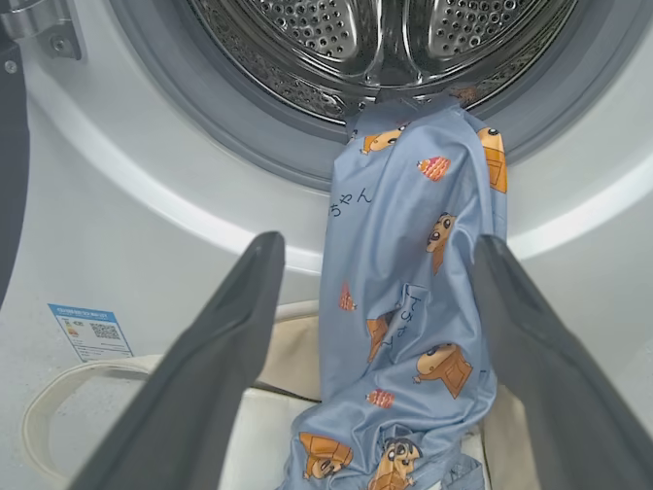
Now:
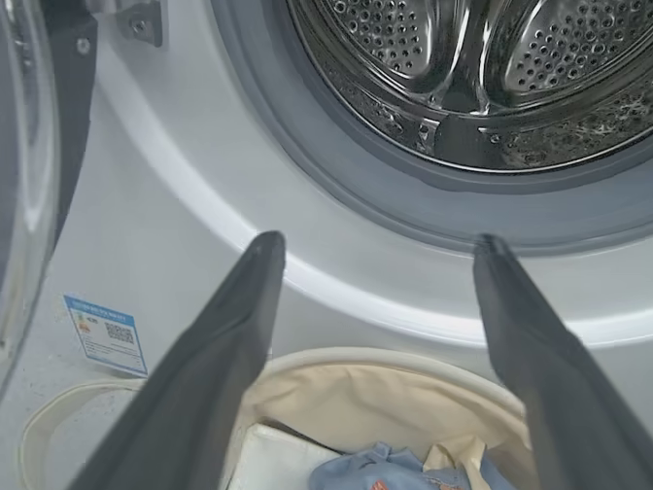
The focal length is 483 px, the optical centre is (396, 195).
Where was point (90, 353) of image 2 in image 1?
[84, 357]
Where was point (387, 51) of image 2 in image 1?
[317, 40]
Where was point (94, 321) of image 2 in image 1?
[80, 324]
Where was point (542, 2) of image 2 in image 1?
out of view
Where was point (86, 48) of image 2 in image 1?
[14, 68]
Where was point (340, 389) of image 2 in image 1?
[304, 340]
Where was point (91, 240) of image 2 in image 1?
[63, 246]
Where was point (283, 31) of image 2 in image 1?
[185, 29]
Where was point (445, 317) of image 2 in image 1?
hidden
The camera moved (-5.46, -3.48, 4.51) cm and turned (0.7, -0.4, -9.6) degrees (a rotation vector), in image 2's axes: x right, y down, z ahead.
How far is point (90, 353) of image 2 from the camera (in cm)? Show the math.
Same point in image 1: (84, 357)
Lens distortion: small
Without the rotation = (84, 357) rotated by (-0.7, 0.4, 9.6) degrees = (65, 309)
Shift in y = 309 - 353 = -44 px
Pixels from centre = 309 - 195 = 114 px
Depth = (focal length * move down - pixels from centre * move ahead) / shift = (483 * (-3.48) - 114 * 4.51) / (-44) = (-1680.84 - 514.14) / (-44) = -2194.98 / (-44) = 49.9 cm
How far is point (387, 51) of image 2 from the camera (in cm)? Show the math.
Same point in image 1: (317, 40)
Lens distortion: small
Without the rotation = (317, 40) rotated by (-0.7, 0.4, 9.6) degrees = (347, 36)
Shift in x = 347 - 387 = -40 px
Pixels from centre = 347 - 396 = -49 px
Depth = (focal length * move right - pixels from centre * move ahead) / shift = (483 * (-5.46) - (-49) * 4.51) / (-40) = (-2637.18 - (-220.99)) / (-40) = -2416.19 / (-40) = 60.4 cm
